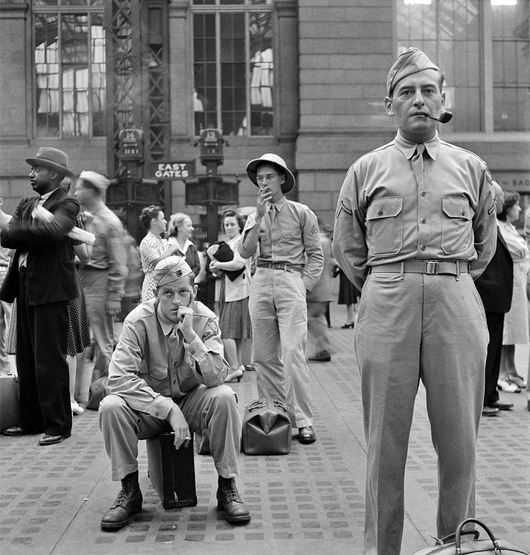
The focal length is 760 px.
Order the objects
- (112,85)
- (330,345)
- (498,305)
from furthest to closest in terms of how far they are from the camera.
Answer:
(112,85), (330,345), (498,305)

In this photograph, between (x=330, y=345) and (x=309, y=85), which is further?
(x=309, y=85)

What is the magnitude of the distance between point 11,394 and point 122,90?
13.6 meters

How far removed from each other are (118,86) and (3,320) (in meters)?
11.4

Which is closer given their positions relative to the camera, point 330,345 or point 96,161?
point 330,345

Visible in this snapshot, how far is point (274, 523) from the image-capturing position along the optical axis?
162 inches

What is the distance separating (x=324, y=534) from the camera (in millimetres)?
3938

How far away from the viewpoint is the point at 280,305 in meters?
6.00

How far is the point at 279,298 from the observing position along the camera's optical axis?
6.00 metres

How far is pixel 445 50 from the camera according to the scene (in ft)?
68.5

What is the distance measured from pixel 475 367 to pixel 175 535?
6.03 ft

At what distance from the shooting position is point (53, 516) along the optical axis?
4.32 meters

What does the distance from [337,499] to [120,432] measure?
1.36m

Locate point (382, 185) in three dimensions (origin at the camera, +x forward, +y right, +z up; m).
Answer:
(3.25, 0.50, 0.40)

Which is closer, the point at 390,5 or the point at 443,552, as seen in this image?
the point at 443,552

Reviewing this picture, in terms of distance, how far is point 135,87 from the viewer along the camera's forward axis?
62.3 feet

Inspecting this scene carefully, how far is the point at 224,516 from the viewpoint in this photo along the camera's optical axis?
13.8ft

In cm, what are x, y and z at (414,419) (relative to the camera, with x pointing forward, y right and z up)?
(681, 135, -128)

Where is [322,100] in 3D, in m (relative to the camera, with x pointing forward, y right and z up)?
(20.19, 1.53, 4.72)

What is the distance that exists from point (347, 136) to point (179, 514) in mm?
16784

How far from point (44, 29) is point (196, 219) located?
6.85 metres

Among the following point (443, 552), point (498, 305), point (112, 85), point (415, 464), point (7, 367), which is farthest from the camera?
point (112, 85)

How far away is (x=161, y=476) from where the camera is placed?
4.34 meters
